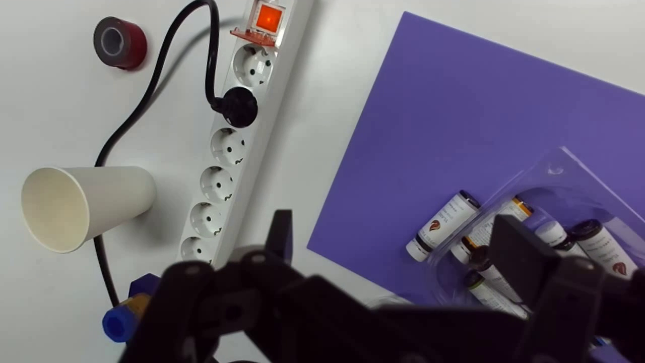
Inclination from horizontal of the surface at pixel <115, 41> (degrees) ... 4
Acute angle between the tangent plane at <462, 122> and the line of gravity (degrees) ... 89
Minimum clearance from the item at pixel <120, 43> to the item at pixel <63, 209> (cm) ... 10.4
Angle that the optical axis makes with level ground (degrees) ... 71
